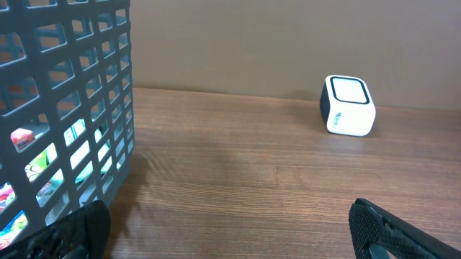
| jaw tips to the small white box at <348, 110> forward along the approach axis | 36.1 cm |
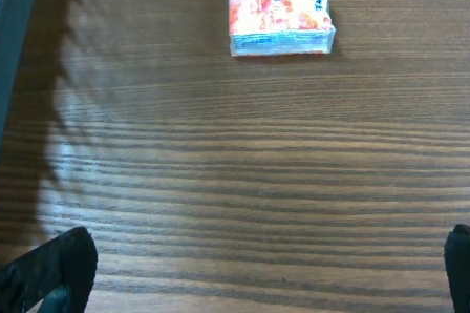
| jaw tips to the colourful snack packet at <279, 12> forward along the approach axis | 17.8 cm |
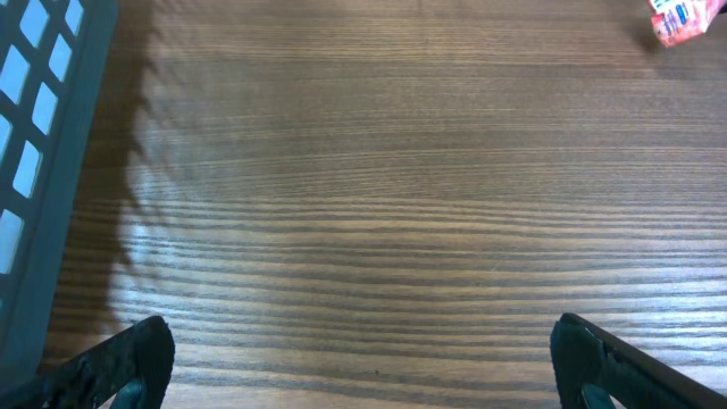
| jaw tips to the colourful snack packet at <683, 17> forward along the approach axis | 23.9 cm |
